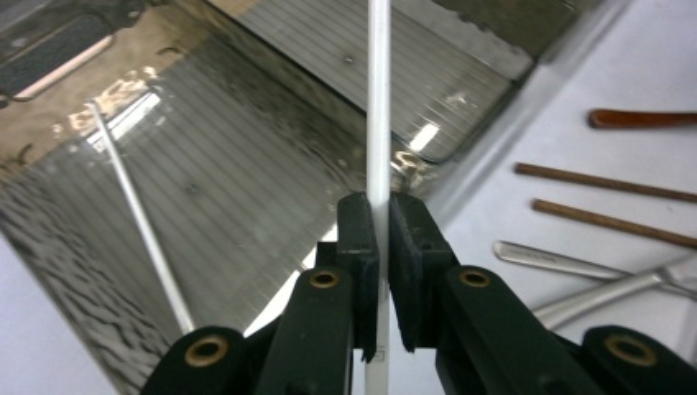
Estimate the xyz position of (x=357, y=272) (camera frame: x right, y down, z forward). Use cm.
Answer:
(0.2, 1.5, 7.3)

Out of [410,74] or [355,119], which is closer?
[355,119]

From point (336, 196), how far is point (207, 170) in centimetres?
9.7

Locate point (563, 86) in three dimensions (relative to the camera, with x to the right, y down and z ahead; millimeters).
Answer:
(178, -93, 294)

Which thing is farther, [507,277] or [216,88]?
[216,88]

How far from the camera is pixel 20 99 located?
0.25 metres

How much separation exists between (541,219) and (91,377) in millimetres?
306

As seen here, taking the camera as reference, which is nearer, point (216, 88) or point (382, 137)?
point (382, 137)

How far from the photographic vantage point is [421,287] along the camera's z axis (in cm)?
7.2

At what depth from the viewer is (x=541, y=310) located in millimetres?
224

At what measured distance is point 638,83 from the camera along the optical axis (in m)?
0.30

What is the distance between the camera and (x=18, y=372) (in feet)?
0.70

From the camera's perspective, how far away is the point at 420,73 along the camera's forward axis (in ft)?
0.97

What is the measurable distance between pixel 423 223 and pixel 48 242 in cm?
21.5

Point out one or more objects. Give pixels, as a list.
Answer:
- white chopstick (378, 99)

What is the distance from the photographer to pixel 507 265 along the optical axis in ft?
0.78

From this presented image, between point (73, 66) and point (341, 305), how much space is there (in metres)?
0.31

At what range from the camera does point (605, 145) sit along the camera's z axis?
27.3cm
